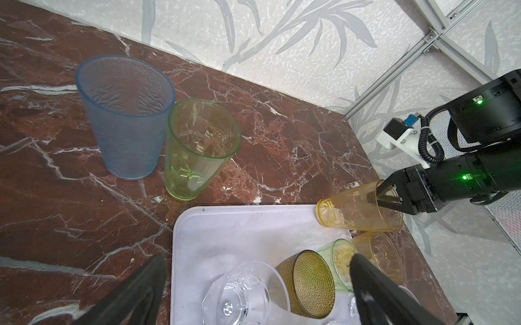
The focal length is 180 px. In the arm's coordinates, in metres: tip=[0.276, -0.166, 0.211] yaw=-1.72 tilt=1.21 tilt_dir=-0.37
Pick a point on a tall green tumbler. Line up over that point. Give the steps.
Tall green tumbler: pixel (214, 123)
Spot straight below the gripper: (181, 296)
Gap right in the picture ≈ -0.023 m (measured parallel to the ground, though from here the point appears right of the landing spot)
Gap up in the picture ≈ 0.174 m
Picture right, in the arm's axes = (cos(yaw), sin(yaw)) = (cos(-1.72), sin(-1.72)) = (-0.149, -0.989)
Picture up, in the arm's axes = (-sin(yaw), cos(yaw)) = (0.989, -0.149)
Move = gap right * picture right + gap up * picture up = -0.023 * (-0.149, -0.989) + 0.174 * (0.989, -0.149) = (0.176, -0.003) m
New position = tip + move = (0.276, -0.166) + (0.176, -0.003) = (0.452, -0.169) m
Distance to move = sqrt(0.176^2 + (-0.003)^2) = 0.176 m
Already lined up (within 0.02 m)? 0.176 >= 0.02, so no
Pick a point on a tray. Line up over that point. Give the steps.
Tray: pixel (221, 236)
Spot straight below the gripper: (181, 296)
Gap right in the picture ≈ 0.043 m
Gap up in the picture ≈ 0.076 m
Picture right, in the arm's axes = (cos(yaw), sin(yaw)) = (cos(-1.72), sin(-1.72)) = (-0.149, -0.989)
Picture up, in the arm's axes = (-sin(yaw), cos(yaw)) = (0.989, -0.149)
Move = gap right * picture right + gap up * picture up = 0.043 * (-0.149, -0.989) + 0.076 * (0.989, -0.149) = (0.069, -0.054) m
New position = tip + move = (0.276, -0.166) + (0.069, -0.054) = (0.345, -0.220) m
Distance to move = sqrt(0.069^2 + (-0.054)^2) = 0.088 m
Already lined up (within 0.02 m)? 0.088 >= 0.02, so no
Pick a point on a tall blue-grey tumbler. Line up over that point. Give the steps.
Tall blue-grey tumbler: pixel (127, 93)
Spot straight below the gripper: (181, 296)
Gap right in the picture ≈ -0.132 m
Gap up in the picture ≈ 0.190 m
Picture right, in the arm's axes = (cos(yaw), sin(yaw)) = (cos(-1.72), sin(-1.72)) = (-0.149, -0.989)
Picture up, in the arm's axes = (-sin(yaw), cos(yaw)) = (0.989, -0.149)
Move = gap right * picture right + gap up * picture up = -0.132 * (-0.149, -0.989) + 0.190 * (0.989, -0.149) = (0.208, 0.102) m
New position = tip + move = (0.276, -0.166) + (0.208, 0.102) = (0.484, -0.064) m
Distance to move = sqrt(0.208^2 + 0.102^2) = 0.232 m
Already lined up (within 0.02 m)? 0.232 >= 0.02, so no
